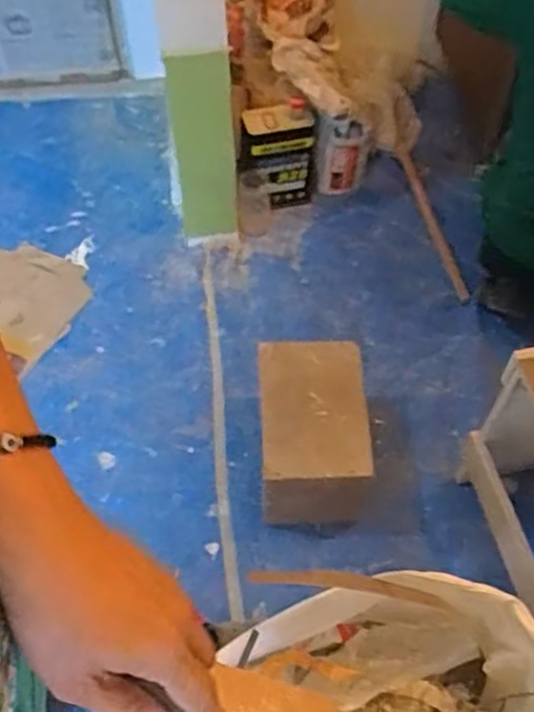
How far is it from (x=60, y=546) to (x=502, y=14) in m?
1.251

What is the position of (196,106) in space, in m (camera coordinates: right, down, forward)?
(-0.142, -0.517, 1.635)

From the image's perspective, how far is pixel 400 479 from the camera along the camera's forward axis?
149.7 centimetres

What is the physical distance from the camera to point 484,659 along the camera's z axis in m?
0.769

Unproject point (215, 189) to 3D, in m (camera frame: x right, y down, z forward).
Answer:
(-0.119, -0.394, 1.853)

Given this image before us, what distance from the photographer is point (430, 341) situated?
5.643 ft

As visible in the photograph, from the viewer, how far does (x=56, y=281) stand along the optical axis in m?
1.851

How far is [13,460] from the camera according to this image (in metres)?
0.364

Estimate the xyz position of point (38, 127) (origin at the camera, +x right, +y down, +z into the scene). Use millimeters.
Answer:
(-616, -612, 2142)

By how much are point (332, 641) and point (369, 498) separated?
2.318 feet

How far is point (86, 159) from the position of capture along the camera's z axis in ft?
6.895

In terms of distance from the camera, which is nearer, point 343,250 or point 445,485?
point 445,485

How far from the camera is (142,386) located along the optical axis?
167.5 centimetres

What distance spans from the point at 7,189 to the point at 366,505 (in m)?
1.289

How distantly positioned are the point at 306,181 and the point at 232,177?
0.211 metres

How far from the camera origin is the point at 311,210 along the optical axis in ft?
6.458

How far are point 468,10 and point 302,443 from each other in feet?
2.701

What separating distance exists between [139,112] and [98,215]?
378 mm

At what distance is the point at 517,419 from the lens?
1.239 m
